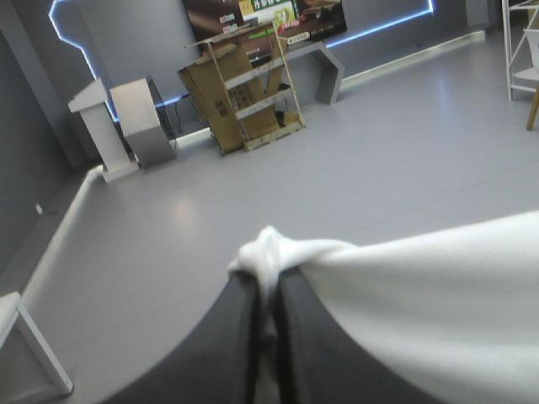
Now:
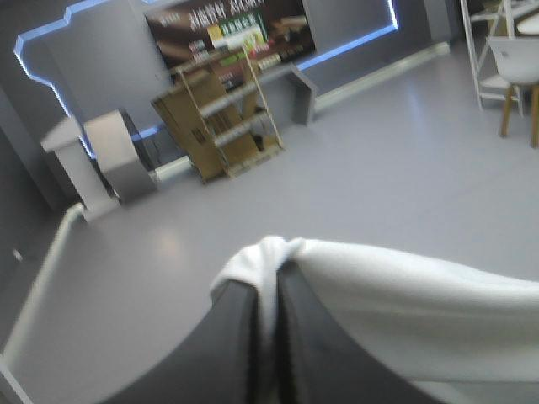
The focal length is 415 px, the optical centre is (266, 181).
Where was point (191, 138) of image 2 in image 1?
[213, 109]
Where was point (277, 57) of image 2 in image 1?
[307, 35]
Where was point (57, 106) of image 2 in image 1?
[86, 69]
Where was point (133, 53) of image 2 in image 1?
[162, 20]
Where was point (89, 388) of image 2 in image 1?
[102, 339]
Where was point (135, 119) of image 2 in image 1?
[160, 87]
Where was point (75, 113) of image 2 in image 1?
[102, 77]
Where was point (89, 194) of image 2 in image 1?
[110, 157]
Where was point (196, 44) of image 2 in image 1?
[226, 16]
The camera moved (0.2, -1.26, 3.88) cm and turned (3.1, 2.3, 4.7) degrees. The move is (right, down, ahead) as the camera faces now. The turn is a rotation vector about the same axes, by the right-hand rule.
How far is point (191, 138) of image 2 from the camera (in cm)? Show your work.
Match in image 1: (213, 109)
Lens distortion: small
With the camera's turn undone = (213, 109) rotated by (-3.1, -2.3, -4.7) degrees = (192, 137)
Disparity in x = 192 - 191 = 1 px, too small to triangulate
Depth ≈ 469.8 cm
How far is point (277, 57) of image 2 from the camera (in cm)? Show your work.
Match in image 1: (307, 35)
Lens distortion: small
With the camera's turn undone = (307, 35) rotated by (-3.1, -2.3, -4.7) degrees = (279, 58)
Disparity in x = 279 - 277 = 2 px, too small to triangulate
Depth ≈ 518.2 cm
